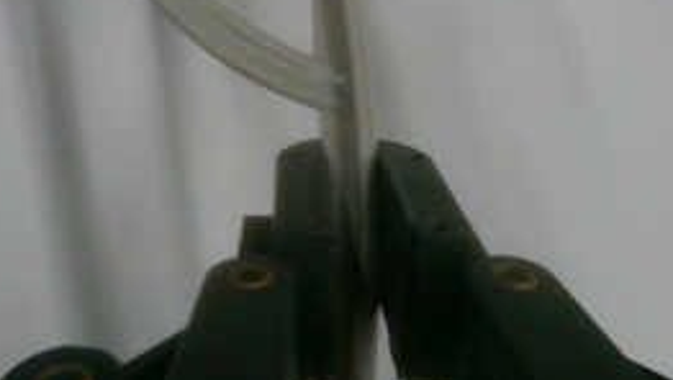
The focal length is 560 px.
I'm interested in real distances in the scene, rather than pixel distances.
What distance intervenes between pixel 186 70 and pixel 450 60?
101 millimetres

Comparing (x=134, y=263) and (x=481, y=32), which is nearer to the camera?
(x=134, y=263)

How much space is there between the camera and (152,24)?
175 millimetres

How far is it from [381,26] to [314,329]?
155 millimetres

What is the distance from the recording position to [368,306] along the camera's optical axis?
0.09m

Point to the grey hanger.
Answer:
[345,116]

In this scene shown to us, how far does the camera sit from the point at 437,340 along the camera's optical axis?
0.252ft

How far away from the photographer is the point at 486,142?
21.3 cm

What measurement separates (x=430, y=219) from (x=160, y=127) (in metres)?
0.12

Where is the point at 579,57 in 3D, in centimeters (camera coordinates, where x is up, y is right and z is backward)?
(5.6, 10.2, -23.8)

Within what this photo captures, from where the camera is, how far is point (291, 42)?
0.19 m

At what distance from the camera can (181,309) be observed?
16.3 centimetres

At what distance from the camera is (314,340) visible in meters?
0.07

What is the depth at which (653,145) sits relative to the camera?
243mm

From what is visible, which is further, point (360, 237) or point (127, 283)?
point (127, 283)

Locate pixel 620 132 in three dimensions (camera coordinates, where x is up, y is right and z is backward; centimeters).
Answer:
(2.4, 11.7, -23.8)

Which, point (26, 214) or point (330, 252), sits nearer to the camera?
point (330, 252)

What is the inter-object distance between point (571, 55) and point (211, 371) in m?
0.23
